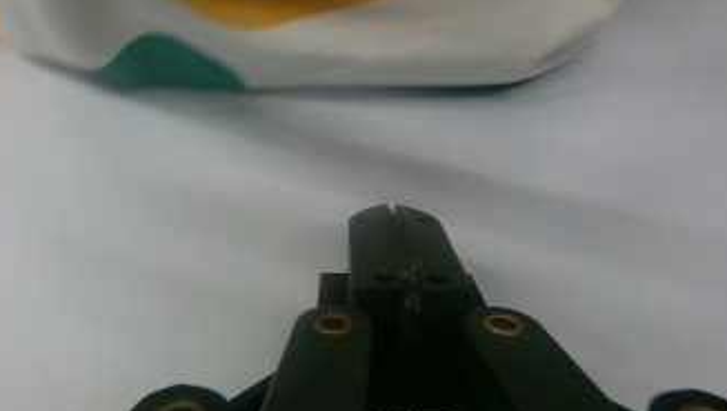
Q: Depth reading at point (399, 74)? Reply in plain English.
A: 16.3cm from the camera.
Q: Can you see whether point (652, 303) or point (303, 116) is farther from the camera? Reply in plain English.
A: Point (303, 116), it's more distant.
Q: Depth to point (536, 45), please. Reply in plain English.
A: It's about 16.9cm away.
